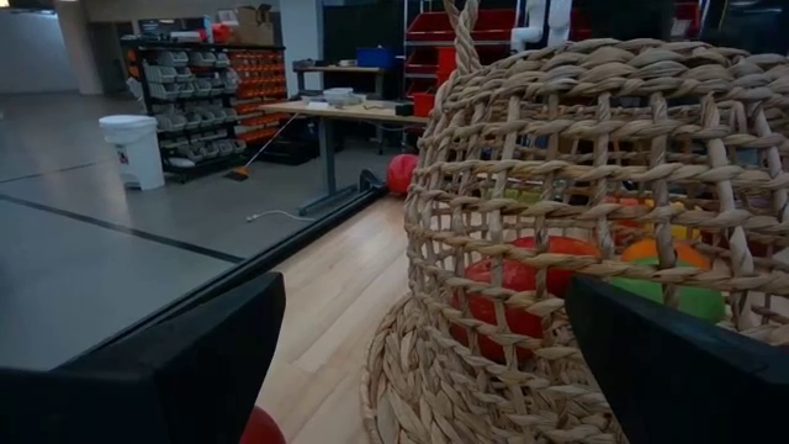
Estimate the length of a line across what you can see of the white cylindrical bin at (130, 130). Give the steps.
Physical size ≈ 53.0 cm
Edges: (126, 115), (136, 187)
Size in the image = √((136 − 126)² + (187 − 115)²) = 73 px
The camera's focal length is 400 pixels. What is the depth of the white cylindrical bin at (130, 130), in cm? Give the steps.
Distance from the camera = focal length × physical size ÷ size in the image = 400 × 53.0 ÷ 73 = 290.4 cm
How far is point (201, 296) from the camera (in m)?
0.414
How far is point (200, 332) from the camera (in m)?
0.069
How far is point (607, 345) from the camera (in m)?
0.091
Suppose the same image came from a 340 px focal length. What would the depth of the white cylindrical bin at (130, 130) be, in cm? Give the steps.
Distance from the camera = focal length × physical size ÷ size in the image = 340 × 53.0 ÷ 73 = 246.8 cm
